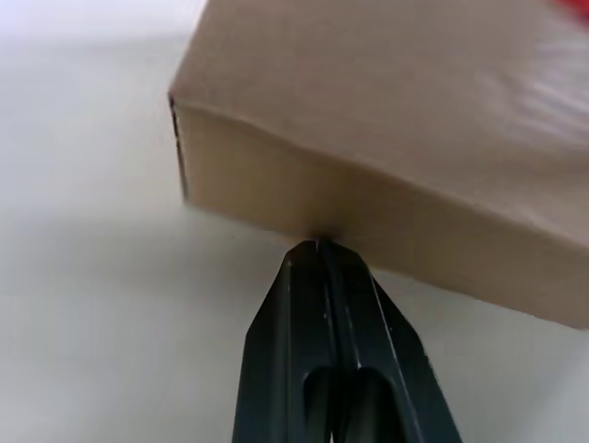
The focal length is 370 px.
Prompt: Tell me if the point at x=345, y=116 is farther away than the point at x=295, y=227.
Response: no

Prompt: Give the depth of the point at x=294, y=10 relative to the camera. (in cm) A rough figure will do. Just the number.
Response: 7

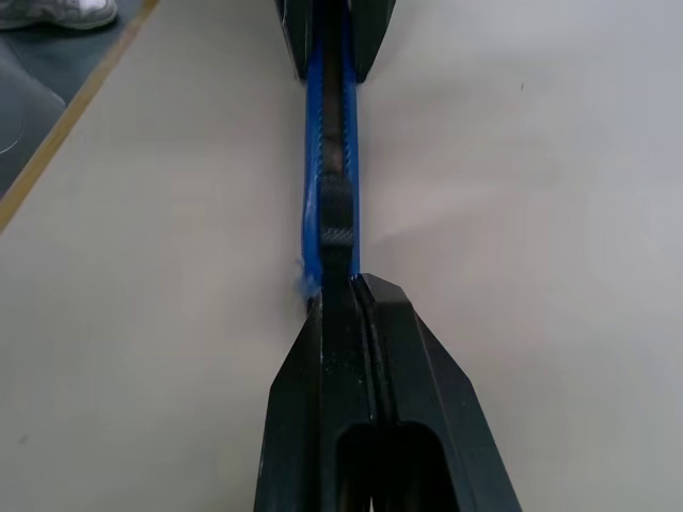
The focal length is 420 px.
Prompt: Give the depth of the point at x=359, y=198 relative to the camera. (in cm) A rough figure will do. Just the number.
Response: 11

